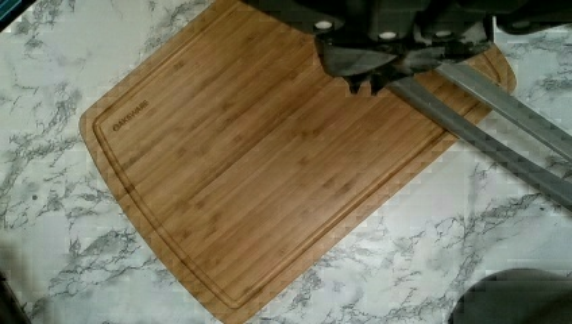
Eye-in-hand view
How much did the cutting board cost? Can't tell from the photo.
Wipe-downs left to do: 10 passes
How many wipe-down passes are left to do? There are 10 passes left to do.
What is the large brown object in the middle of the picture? It is a wooden cutting board.
Let me know the depth of the spot at pixel column 239, row 153. Measure in inches. 17.8 in
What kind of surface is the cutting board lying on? A white and grey marble-patterned surface.
Is the point seen at column 486, row 135 further away from the camera than the spot at pixel column 107, row 72? no
